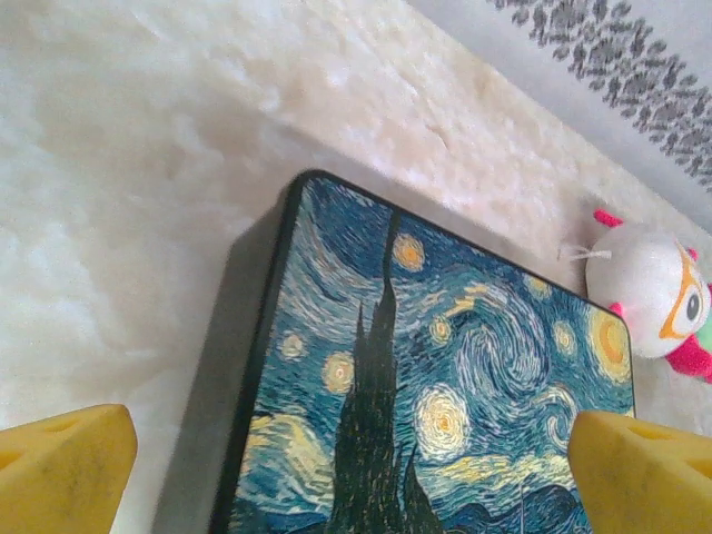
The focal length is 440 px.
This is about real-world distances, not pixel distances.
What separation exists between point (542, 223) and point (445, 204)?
0.407 ft

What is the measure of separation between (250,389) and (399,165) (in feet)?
0.747

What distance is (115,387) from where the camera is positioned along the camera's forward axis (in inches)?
7.77

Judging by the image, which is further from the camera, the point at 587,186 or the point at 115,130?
the point at 587,186

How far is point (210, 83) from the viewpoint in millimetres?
259

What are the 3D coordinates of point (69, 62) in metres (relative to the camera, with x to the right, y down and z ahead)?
(-0.142, -0.106, 0.220)

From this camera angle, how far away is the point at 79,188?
0.685 ft

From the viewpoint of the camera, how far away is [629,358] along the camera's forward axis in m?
0.272

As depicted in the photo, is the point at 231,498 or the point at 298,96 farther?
the point at 298,96

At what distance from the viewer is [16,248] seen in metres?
0.190

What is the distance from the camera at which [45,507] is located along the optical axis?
69 millimetres

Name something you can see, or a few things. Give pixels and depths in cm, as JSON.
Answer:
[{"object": "starry lid", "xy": [445, 378], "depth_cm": 18.9}]

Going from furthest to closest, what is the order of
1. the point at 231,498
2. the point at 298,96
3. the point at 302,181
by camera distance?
1. the point at 298,96
2. the point at 302,181
3. the point at 231,498

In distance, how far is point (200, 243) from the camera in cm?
23.4

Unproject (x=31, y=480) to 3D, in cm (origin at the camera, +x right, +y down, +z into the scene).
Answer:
(-4.8, 3.2, 6.6)

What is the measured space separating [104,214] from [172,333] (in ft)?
0.220

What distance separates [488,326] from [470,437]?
0.173 feet

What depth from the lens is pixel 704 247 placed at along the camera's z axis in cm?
60.6
